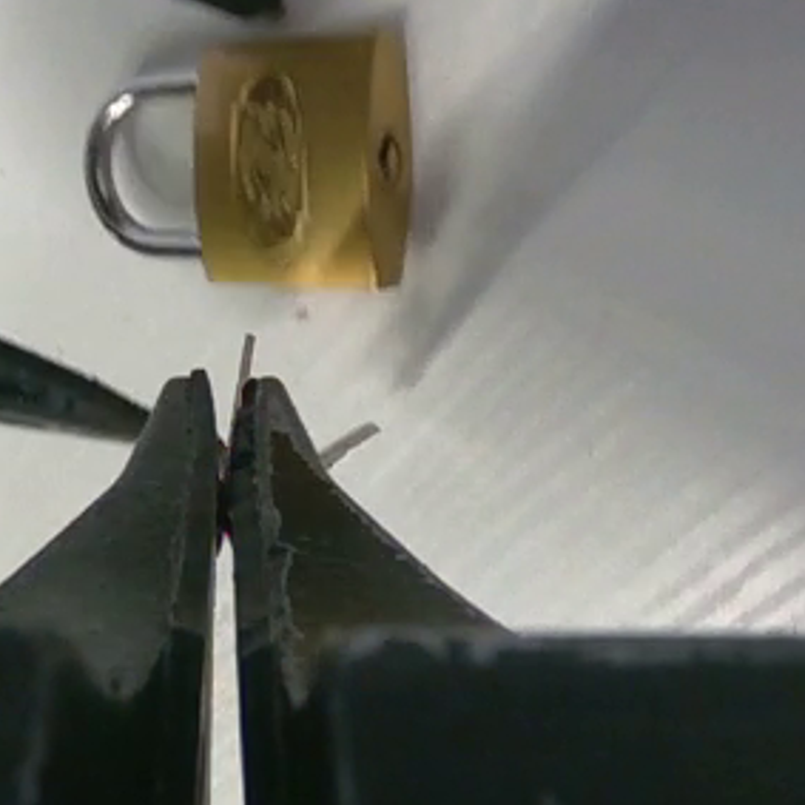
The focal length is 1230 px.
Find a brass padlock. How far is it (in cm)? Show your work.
Pixel: (302, 95)
Edges: (248, 41), (248, 280)
Span in pixels = 280 - 41 = 239 px
True span ≈ 3.3 cm
Distance = focal length × true span / span in pixels = 1230 × 3.3 / 239 = 17.0 cm
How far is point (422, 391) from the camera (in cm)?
18.6
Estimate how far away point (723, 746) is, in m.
0.03
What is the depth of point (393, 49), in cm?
17.3
